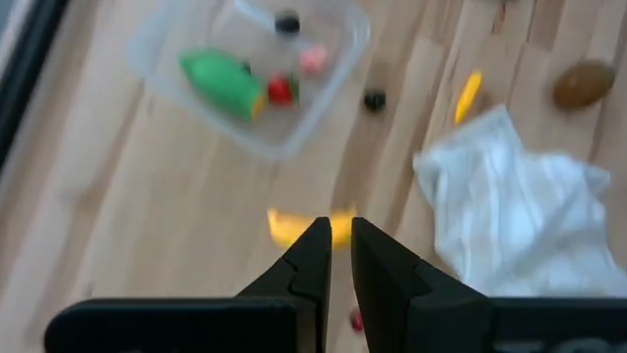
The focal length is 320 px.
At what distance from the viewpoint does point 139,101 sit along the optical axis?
33.7cm

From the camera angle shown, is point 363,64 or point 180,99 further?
point 363,64

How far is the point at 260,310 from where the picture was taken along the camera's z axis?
0.034 meters

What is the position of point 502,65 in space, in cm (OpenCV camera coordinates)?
(23.8, -13.9, 40.0)

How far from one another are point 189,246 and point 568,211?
0.412 metres

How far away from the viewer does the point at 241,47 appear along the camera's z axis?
35.3 cm

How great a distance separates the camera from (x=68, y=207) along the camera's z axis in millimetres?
324

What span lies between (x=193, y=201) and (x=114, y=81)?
14.9cm

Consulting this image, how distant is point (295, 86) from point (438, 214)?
213 mm

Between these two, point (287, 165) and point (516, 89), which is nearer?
point (287, 165)

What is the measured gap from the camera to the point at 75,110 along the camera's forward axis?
327 mm

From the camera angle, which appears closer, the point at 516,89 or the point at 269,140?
the point at 269,140

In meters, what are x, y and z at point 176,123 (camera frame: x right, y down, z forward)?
(-0.146, -0.056, 0.342)

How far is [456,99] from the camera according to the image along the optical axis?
38.9 cm

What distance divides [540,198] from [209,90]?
0.373 meters

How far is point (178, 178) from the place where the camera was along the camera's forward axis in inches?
13.42

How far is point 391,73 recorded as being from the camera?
1.240ft

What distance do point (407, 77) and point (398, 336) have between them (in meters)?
0.363

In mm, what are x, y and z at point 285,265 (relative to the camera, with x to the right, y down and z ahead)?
(-6, 19, 70)

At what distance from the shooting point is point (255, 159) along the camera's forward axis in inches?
13.90

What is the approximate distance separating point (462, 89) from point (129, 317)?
1.403 feet
